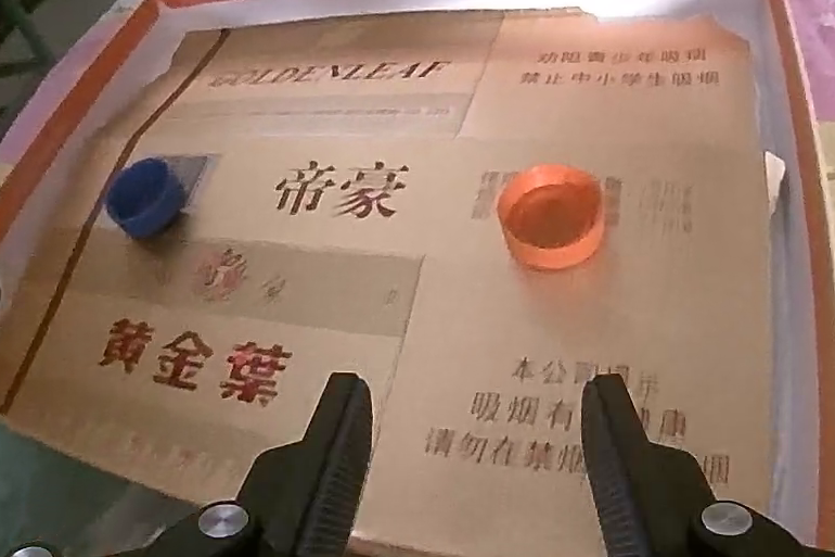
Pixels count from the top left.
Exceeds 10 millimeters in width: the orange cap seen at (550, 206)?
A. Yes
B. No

A.

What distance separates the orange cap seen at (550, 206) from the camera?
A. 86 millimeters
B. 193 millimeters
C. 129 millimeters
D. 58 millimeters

B.

